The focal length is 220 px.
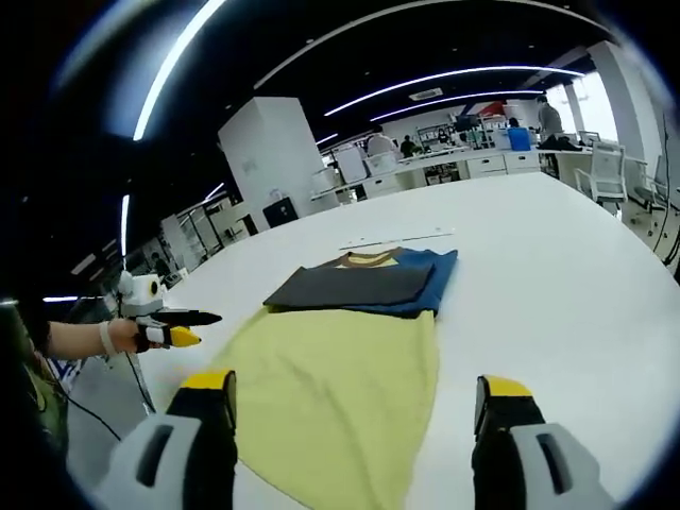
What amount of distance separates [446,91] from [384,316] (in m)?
6.633

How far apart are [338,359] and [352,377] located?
35 millimetres

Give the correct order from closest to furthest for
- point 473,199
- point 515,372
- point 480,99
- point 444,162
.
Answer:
point 515,372 < point 473,199 < point 444,162 < point 480,99

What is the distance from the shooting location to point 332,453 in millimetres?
145

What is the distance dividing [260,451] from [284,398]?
7.0 cm

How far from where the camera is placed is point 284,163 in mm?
2596

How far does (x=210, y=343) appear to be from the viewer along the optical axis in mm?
379

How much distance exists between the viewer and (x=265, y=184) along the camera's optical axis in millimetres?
2764

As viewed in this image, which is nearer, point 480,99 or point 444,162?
point 444,162

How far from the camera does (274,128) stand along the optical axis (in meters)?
2.436

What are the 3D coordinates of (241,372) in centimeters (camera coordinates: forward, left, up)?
(27.4, 16.1, -14.7)

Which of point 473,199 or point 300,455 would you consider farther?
point 473,199

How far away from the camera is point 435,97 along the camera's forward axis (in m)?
4.413

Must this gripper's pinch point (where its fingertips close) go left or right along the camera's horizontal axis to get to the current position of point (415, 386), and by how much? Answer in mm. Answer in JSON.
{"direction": "right", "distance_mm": 47}

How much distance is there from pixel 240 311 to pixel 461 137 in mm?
6086

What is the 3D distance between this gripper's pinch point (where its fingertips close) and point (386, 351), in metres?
0.113

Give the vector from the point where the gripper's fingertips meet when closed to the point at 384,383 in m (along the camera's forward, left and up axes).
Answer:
(0.069, -0.019, -0.053)

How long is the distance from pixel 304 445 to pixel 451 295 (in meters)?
0.248

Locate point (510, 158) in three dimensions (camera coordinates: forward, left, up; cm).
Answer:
(155.0, -150.4, 107.2)

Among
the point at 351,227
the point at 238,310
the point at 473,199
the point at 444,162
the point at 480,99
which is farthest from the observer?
the point at 480,99

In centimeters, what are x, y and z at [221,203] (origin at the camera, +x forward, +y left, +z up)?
(525.6, 363.4, 187.8)

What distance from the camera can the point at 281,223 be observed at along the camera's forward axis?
2.755 metres

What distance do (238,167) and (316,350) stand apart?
344.6 cm

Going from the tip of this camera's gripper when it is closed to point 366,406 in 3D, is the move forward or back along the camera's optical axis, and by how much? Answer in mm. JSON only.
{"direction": "forward", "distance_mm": 52}

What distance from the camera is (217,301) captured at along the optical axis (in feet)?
1.931

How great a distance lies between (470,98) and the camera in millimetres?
4152
